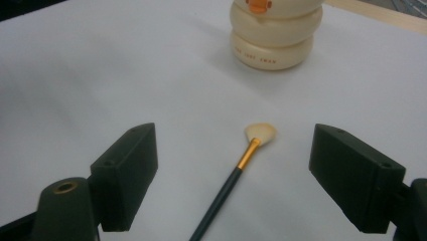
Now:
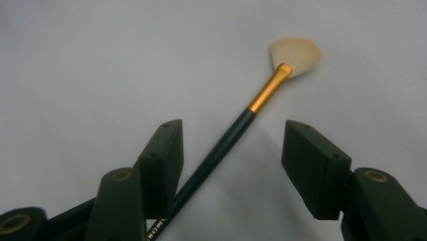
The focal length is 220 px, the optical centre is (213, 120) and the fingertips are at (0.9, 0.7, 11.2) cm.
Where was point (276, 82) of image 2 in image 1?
[252, 149]
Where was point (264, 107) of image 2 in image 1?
[247, 165]
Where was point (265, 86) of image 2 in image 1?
[245, 152]
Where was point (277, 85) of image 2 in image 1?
[253, 151]
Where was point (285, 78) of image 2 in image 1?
[257, 147]
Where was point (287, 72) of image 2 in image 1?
[257, 143]
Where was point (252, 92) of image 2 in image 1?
[236, 158]
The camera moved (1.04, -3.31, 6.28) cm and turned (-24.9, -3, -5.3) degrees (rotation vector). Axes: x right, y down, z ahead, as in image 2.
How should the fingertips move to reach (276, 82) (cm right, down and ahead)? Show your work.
Match in image 1: (252, 149)
Lens distortion: small
With the camera's turn undone = (252, 149) rotated by (24.9, 3, 5.3) degrees = (267, 55)
Disparity in y = 55 − 82 = -27 px
Pixels from centre = 55 − 120 = -65 px
Depth = (focal length × move down − pixels from centre × move ahead) ÷ disparity = (220 × (-3.31) − (-65) × 6.28) ÷ (-27) = (-728.2 − (-408.2)) ÷ (-27) = -320 ÷ (-27) = 11.9 cm
Right of the camera = (x − centre x) × depth ÷ focal length = (276 − 213) × 11.9 ÷ 220 = 3.4 cm
Down from the camera = (y − centre y) × depth ÷ focal length = (82 − 120) × 11.9 ÷ 220 = -2.1 cm
Offset = (right, down, depth) − fingertips = (3.4, -2.1, 11.9) − (0.9, 0.7, 11.2) = (2.5, -2.8, 0.7) cm
Between the fingers? no
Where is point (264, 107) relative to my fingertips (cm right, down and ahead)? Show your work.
Match in image 1: (247, 165)
Lens distortion: small
With the camera's turn undone = (247, 165) rotated by (24.9, 3, 5.3) degrees = (259, 72)
Disparity in y = 72 − 107 = -35 px
Pixels from centre = 72 − 120 = -48 px
Depth = (focal length × move down − pixels from centre × move ahead) ÷ disparity = (220 × (-3.31) − (-48) × 6.28) ÷ (-35) = (-728.2 − (-301.44)) ÷ (-35) = -426.76 ÷ (-35) = 12.2 cm
Right of the camera = (x − centre x) × depth ÷ focal length = (264 − 213) × 12.2 ÷ 220 = 2.8 cm
Down from the camera = (y − centre y) × depth ÷ focal length = (107 − 120) × 12.2 ÷ 220 = -0.7 cm
Offset = (right, down, depth) − fingertips = (2.8, -0.7, 12.2) − (0.9, 0.7, 11.2) = (1.9, -1.4, 1.0) cm
Between the fingers? maybe
